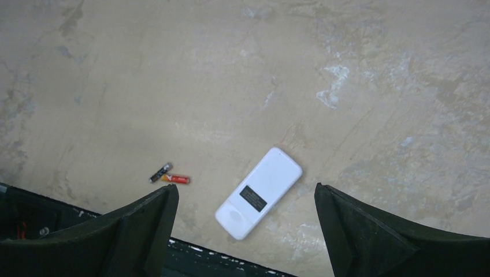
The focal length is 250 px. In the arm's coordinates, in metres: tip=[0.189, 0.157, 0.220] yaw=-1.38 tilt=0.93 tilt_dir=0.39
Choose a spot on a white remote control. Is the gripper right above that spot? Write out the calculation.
White remote control: at (276, 173)
Where the gripper would land: (284, 174)
Offset right in the image ≈ -0.010 m
Offset up in the image ≈ 0.001 m
Image right, in the arm's axes = (cos(yaw), sin(yaw)) = (cos(-1.38), sin(-1.38)) = (0.190, -0.982)
Image up, in the arm's axes = (-sin(yaw), cos(yaw)) = (0.982, 0.190)
Move = offset right × image right + offset up × image up = -0.010 × (0.190, -0.982) + 0.001 × (0.982, 0.190) = (-0.001, 0.010) m
Target = tip + move = (0.189, 0.157) + (-0.001, 0.010) = (0.188, 0.167) m
Length of the move = √((-0.001)² + 0.010²) = 0.010 m
Lined up (within 0.02 m)? 0.010 < 0.02, so yes
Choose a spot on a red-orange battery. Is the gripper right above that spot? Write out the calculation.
Red-orange battery: at (172, 178)
Where the gripper would land: (284, 174)
Offset right in the image ≈ -0.167 m
Offset up in the image ≈ -0.009 m
Image right, in the arm's axes = (cos(yaw), sin(yaw)) = (cos(-1.38), sin(-1.38)) = (0.190, -0.982)
Image up, in the arm's axes = (-sin(yaw), cos(yaw)) = (0.982, 0.190)
Move = offset right × image right + offset up × image up = -0.167 × (0.190, -0.982) + (-0.009) × (0.982, 0.190) = (-0.041, 0.162) m
Target = tip + move = (0.189, 0.157) + (-0.041, 0.162) = (0.148, 0.319) m
Length of the move = √((-0.041)² + 0.162²) = 0.167 m
Lined up (within 0.02 m)? 0.167 ≥ 0.02, so no
